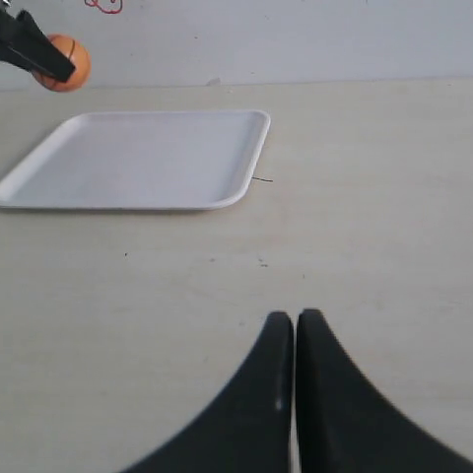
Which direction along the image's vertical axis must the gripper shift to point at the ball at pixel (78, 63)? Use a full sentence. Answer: In the camera picture, the vertical way to aim at the ball at pixel (78, 63) is up.
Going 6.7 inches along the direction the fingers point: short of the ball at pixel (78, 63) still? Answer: Yes.
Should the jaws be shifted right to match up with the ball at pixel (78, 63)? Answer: No.
